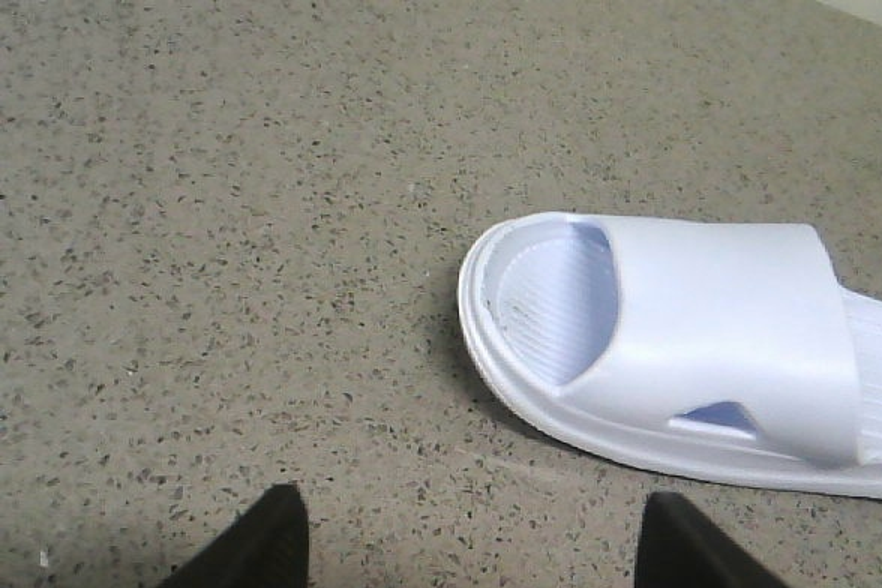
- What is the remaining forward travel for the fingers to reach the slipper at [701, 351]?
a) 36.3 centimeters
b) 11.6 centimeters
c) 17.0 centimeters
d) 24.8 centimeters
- b
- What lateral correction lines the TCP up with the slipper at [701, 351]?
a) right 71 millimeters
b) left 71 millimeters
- a
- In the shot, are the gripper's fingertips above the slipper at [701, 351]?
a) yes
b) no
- b
